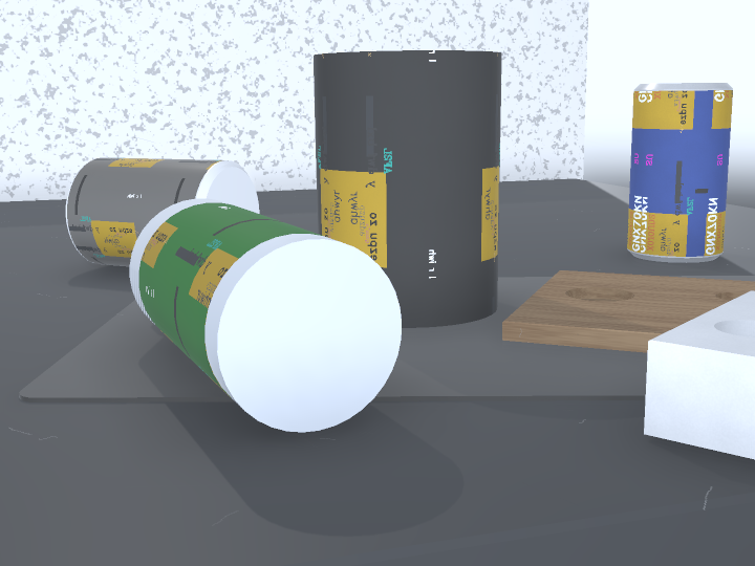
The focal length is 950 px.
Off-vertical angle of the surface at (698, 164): 0 degrees
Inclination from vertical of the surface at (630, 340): 0 degrees
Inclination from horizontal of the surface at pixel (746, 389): 90 degrees
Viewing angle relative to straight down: 79 degrees
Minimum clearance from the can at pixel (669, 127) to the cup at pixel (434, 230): 17.5 centimetres
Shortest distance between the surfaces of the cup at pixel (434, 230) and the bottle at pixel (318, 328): 3.8 centimetres
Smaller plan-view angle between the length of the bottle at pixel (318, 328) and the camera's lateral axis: 65 degrees
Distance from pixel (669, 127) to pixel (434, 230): 25.3 centimetres
